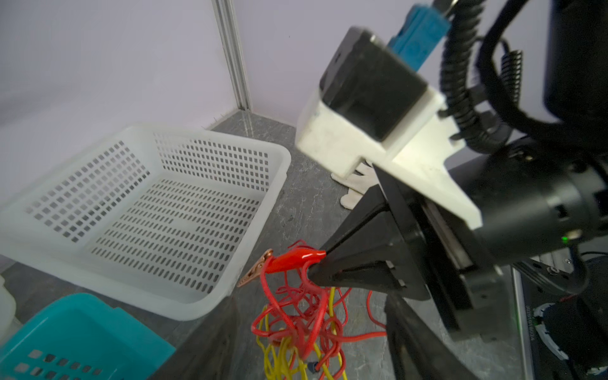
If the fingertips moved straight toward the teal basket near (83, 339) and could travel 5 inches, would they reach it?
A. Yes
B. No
B
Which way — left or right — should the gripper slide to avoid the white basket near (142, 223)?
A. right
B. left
A
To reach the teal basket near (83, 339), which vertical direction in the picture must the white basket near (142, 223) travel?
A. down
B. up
A
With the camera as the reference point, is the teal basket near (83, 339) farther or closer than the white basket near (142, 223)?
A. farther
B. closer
B
